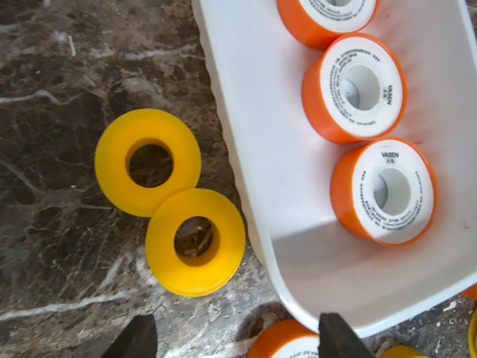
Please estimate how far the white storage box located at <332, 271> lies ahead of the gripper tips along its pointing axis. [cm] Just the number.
8.2
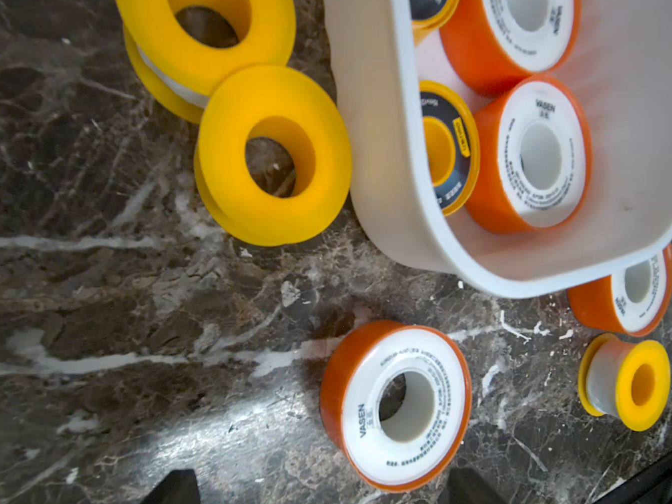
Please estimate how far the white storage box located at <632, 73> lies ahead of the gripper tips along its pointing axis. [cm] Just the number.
13.3
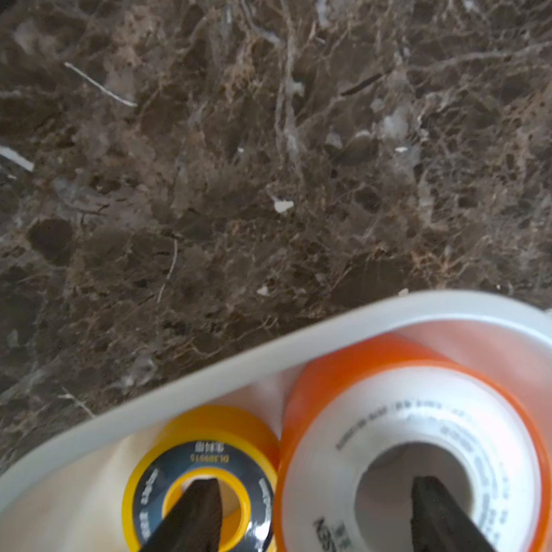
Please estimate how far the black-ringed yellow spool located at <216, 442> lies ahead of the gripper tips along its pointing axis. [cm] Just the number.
2.3
